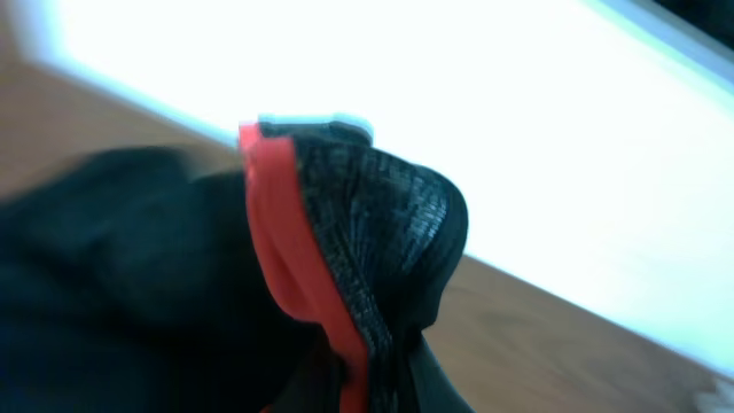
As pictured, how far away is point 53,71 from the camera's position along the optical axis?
513mm

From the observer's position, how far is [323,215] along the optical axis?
0.078m

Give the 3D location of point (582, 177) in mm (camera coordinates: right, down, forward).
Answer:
(264, -37, 462)

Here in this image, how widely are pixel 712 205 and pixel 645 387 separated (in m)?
0.329

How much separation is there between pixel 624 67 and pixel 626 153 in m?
0.110

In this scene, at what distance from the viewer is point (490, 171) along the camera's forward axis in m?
0.481

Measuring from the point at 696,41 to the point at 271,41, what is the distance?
0.424m

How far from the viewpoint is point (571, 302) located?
654mm

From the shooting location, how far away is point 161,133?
52.2 centimetres

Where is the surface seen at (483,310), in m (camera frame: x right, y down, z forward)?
(0.172, 0.157, 0.564)

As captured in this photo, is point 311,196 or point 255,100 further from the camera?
point 255,100

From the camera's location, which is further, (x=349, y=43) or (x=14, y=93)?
(x=14, y=93)

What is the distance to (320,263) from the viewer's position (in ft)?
0.252

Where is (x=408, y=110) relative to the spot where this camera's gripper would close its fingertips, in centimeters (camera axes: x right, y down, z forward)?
(4.6, -14.7, 34.3)

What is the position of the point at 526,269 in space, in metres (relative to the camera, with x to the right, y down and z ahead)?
(0.256, 0.101, 0.607)

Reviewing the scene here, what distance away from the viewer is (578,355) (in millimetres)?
585

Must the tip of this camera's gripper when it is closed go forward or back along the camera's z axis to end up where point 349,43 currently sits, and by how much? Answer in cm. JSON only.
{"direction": "forward", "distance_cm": 29.8}

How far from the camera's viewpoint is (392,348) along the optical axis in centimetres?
8.0

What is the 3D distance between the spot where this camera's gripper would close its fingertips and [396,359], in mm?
17

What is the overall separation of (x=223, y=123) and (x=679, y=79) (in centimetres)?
52.2

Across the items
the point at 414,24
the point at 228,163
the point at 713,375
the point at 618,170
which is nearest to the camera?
the point at 414,24

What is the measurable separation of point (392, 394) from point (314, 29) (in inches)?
15.25

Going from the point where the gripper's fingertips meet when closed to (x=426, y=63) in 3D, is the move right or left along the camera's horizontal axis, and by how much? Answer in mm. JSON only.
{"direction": "right", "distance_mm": 60}

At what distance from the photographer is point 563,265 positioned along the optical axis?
0.586 metres

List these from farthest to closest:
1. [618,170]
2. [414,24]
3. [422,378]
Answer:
[618,170], [414,24], [422,378]

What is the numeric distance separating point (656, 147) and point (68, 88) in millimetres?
750

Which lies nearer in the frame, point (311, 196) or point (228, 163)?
point (311, 196)
